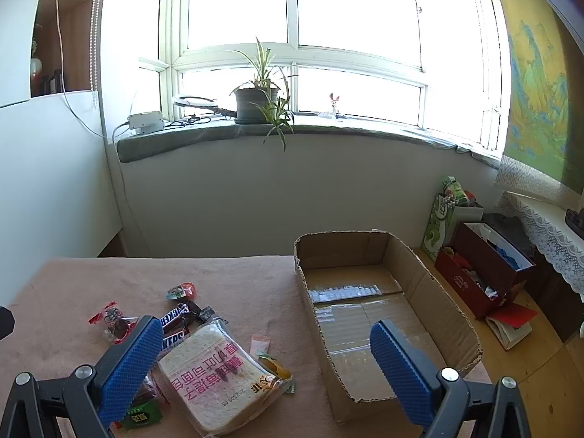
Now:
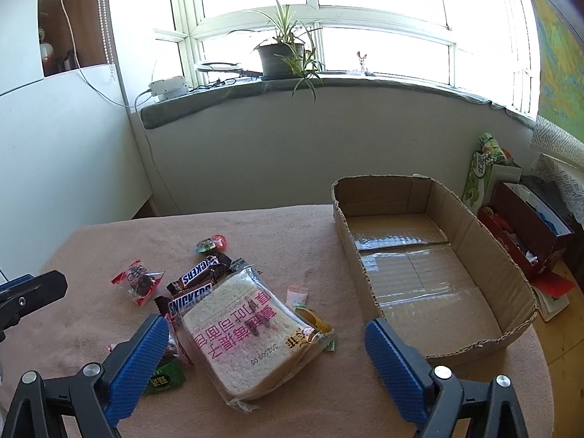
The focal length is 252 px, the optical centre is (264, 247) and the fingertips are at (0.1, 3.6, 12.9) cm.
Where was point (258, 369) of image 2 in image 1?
[228, 409]
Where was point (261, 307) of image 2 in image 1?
[229, 357]
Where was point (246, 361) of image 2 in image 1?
[217, 402]
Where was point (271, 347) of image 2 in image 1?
[239, 391]
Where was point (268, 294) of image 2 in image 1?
[235, 346]
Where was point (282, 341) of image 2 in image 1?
[248, 386]
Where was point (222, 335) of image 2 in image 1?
[196, 381]
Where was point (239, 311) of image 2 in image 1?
[210, 359]
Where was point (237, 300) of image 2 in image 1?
[208, 350]
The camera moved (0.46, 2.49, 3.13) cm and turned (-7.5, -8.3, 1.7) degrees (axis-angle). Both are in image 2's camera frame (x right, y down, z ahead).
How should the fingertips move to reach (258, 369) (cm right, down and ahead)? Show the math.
Same point in image 1: (228, 409)
Lens distortion: too large to triangulate
Depth: about 16.7 cm
Right of the camera: about -0.4 cm
Down from the camera: about 8.8 cm
Offset = (right, down, depth) - fingertips = (-0.4, 8.8, 16.7) - (0.1, 3.6, 12.9) = (-0.5, 5.2, 3.8) cm
If I closed now, would that point be between the fingertips? no
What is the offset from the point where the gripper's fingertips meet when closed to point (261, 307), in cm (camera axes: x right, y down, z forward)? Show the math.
Same point in image 1: (229, 357)
Lens distortion: too large to triangulate
Depth: about 20.2 cm
Right of the camera = (x - centre x) * depth / focal length = (261 - 264) * 20.2 / 252 = -0.2 cm
Down from the camera = (y - centre y) * depth / focal length = (307 - 247) * 20.2 / 252 = 4.8 cm
Offset = (right, down, depth) - fingertips = (-0.2, 4.8, 20.2) - (0.1, 3.6, 12.9) = (-0.3, 1.2, 7.3) cm
If I closed now, would that point be between the fingertips? no
